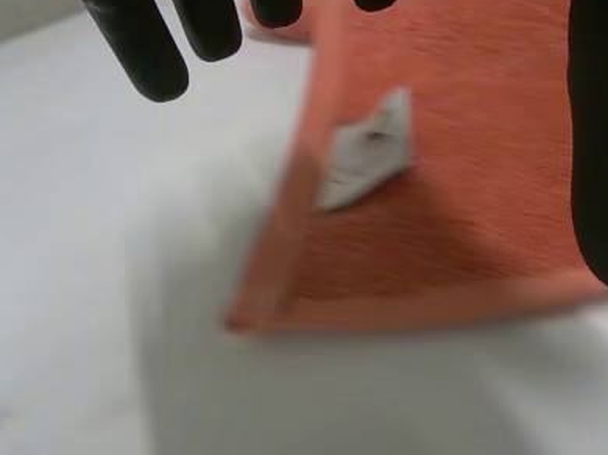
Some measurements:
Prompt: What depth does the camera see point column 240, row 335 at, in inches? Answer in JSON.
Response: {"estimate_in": 13.5}

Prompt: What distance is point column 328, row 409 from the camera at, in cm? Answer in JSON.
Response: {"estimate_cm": 30.2}

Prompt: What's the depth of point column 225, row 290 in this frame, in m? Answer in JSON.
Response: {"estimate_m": 0.365}

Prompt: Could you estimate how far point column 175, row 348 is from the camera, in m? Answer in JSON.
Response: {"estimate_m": 0.348}

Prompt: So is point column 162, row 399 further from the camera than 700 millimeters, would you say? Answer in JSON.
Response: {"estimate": false}

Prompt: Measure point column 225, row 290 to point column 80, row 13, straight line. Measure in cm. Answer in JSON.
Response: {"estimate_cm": 43.2}

